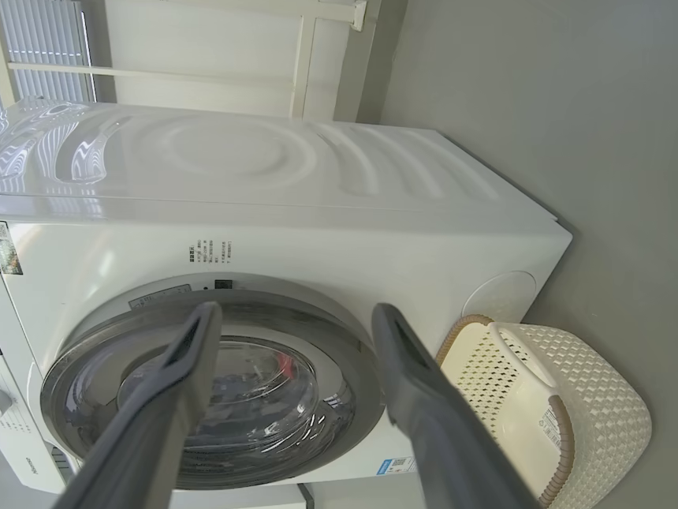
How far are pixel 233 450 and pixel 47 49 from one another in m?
1.287

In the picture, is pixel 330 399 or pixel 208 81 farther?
pixel 208 81

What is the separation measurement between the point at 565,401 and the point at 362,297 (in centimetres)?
24.0

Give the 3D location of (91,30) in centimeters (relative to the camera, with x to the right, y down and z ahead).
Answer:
(-73.3, -66.9, 108.9)

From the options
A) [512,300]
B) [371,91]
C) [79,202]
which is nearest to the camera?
[79,202]

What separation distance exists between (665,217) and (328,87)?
3.648 feet

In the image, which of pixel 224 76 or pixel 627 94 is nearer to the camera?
pixel 627 94

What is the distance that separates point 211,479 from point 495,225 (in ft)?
2.022

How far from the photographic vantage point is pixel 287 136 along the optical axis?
0.708 meters

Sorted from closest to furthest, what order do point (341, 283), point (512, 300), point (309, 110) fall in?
1. point (341, 283)
2. point (512, 300)
3. point (309, 110)

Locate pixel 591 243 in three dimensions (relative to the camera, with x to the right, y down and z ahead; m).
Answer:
(0.326, -0.013, 0.550)

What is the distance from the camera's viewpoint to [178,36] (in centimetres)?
115.5

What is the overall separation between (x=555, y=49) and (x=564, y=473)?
569 millimetres

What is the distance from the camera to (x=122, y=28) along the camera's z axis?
110.7 centimetres

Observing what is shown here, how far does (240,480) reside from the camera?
64.3cm

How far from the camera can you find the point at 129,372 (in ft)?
1.528

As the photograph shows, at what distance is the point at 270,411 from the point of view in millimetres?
674

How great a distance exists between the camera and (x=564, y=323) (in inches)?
22.77

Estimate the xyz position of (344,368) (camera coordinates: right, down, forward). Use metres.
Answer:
(0.007, 0.151, 0.506)

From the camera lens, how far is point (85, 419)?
0.470 metres

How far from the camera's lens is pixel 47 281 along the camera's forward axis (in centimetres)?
38.8

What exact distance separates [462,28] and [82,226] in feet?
2.668

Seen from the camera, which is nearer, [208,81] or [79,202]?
[79,202]
